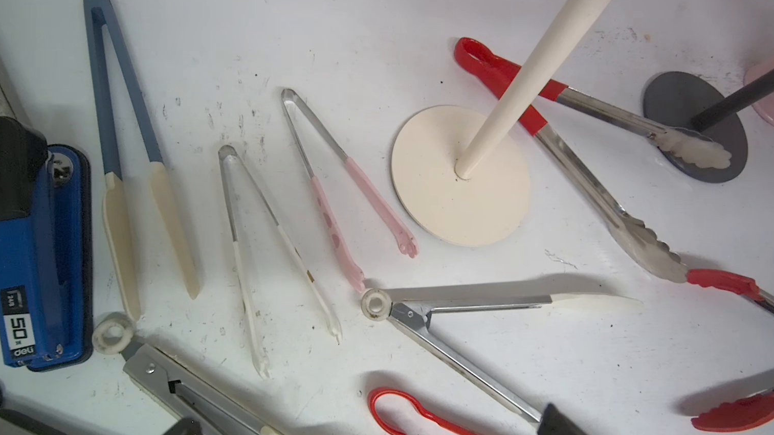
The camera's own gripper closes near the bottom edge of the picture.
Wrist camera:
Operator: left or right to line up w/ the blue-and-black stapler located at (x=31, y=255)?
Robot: Left.
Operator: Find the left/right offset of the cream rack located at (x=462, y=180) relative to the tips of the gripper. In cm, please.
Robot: 8.4 centimeters to the right.
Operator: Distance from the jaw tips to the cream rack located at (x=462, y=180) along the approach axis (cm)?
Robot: 25.2 centimeters.
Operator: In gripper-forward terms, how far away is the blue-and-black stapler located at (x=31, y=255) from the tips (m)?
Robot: 0.121 meters.
